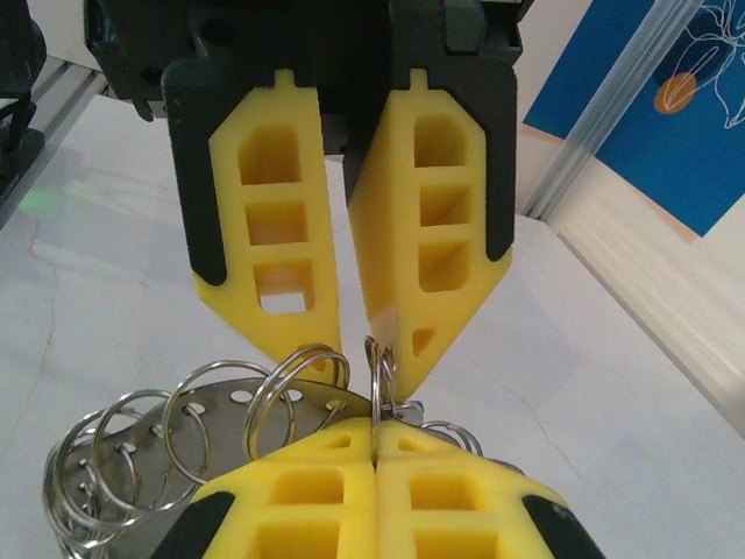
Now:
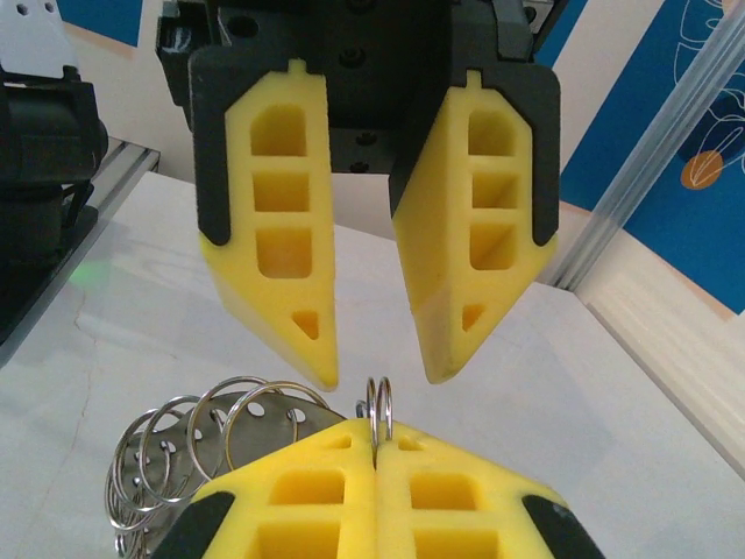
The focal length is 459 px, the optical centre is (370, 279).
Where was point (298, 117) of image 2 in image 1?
moved
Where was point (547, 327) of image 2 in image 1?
[520, 255]
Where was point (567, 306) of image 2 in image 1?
[538, 235]
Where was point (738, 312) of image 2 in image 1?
[702, 235]
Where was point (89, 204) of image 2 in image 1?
[32, 126]
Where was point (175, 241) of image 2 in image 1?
[134, 169]
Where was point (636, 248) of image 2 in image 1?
[607, 176]
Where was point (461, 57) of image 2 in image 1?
moved
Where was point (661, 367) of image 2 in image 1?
[627, 291]
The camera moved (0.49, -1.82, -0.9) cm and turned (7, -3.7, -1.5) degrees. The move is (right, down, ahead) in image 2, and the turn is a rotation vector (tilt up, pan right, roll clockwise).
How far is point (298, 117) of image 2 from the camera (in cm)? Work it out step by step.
In image 1: it moved, so can't triangulate
Estimated depth ≈ 9.1 cm
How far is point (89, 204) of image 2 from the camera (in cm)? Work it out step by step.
In image 1: (32, 126)
Lens distortion: small
Without the rotation = (32, 126) rotated by (-7, 3.7, 1.5) degrees = (89, 184)
Disparity in y = 184 − 204 = -20 px
Pixels from centre = 184 − 279 = -95 px
Depth = (focal length × move down − pixels from centre × move ahead) / disparity = (459 × (-1.82) − (-95) × (-0.9)) / (-20) = (-835.38 − 85.5) / (-20) = -920.88 / (-20) = 46.0 cm
